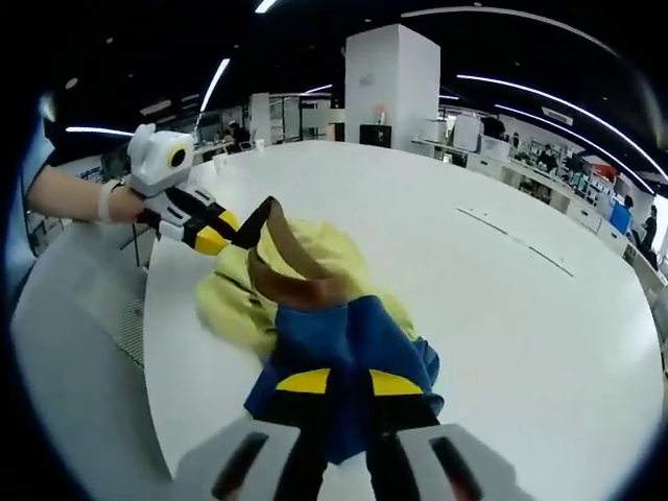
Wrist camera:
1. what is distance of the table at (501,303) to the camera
About 20.2 centimeters.
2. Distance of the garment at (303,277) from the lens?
About 14.7 centimeters.
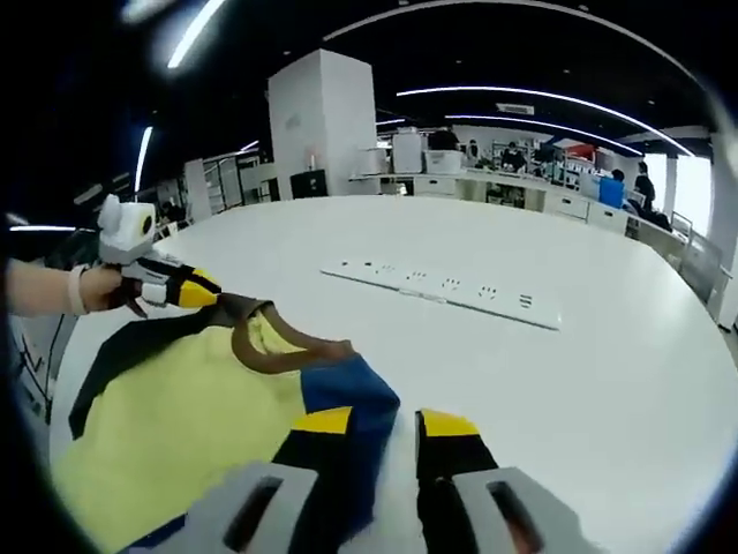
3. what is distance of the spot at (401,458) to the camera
About 11.2 centimeters.
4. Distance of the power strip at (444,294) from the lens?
About 24.7 centimeters.
